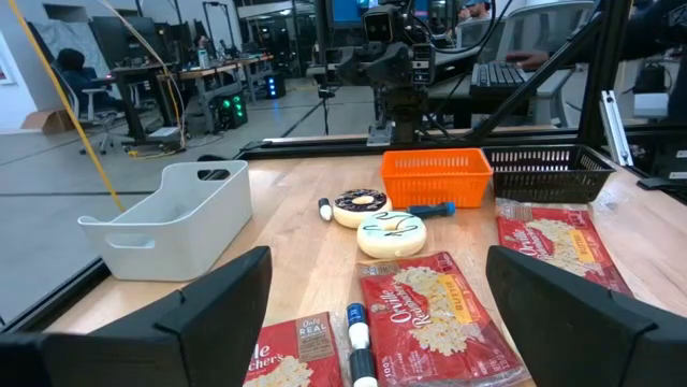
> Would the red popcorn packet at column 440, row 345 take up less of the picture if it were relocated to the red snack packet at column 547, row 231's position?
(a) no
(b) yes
b
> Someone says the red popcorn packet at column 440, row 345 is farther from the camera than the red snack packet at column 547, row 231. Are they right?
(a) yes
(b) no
b
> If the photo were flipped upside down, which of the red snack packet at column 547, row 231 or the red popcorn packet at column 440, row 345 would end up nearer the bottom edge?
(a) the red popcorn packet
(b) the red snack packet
b
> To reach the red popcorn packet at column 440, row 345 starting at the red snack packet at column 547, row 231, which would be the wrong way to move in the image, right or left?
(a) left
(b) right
b
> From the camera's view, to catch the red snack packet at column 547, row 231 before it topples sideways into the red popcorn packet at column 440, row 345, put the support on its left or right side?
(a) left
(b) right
a
